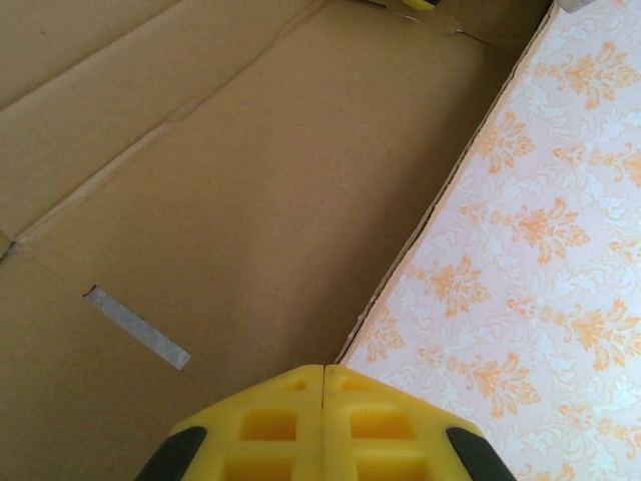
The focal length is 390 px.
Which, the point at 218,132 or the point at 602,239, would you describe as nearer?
the point at 218,132

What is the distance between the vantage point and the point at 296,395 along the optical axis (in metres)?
0.076

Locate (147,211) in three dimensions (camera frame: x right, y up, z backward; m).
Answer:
(-0.069, 0.010, -0.152)

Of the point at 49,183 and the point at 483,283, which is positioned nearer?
the point at 49,183

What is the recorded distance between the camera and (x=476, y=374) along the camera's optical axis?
0.359 m

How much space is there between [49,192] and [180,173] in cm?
4.7

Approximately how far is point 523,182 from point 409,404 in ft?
1.118

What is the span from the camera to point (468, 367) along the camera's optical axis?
0.362 metres

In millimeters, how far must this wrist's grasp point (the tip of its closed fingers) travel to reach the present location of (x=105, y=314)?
92

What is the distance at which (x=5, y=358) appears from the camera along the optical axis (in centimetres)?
13.5

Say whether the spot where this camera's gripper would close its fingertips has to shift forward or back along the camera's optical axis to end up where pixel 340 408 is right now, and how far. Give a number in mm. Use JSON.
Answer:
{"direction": "back", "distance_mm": 23}

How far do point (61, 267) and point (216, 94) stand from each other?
94mm

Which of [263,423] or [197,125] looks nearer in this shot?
[263,423]

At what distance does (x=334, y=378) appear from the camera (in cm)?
8.3

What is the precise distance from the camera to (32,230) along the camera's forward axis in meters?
0.145

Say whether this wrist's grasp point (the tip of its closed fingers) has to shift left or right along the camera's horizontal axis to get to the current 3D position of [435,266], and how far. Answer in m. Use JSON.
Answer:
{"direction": "right", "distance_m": 0.108}

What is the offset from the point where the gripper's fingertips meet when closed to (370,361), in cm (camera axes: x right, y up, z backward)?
(4.6, -9.2, -30.9)

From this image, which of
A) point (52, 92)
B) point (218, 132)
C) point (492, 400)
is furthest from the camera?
point (492, 400)

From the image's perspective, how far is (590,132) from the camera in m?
0.339

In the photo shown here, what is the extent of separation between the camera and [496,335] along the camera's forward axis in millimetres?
355

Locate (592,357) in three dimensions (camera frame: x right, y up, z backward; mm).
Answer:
(223, -100, -323)

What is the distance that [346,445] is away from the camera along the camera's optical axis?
5.9 centimetres

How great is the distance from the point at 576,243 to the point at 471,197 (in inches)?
3.80

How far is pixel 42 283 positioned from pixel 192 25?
115mm

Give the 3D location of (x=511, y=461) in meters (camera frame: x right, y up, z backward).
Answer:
(0.164, -0.197, -0.340)

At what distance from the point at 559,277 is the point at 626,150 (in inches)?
4.69

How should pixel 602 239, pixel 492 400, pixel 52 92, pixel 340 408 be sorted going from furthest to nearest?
1. pixel 492 400
2. pixel 602 239
3. pixel 52 92
4. pixel 340 408
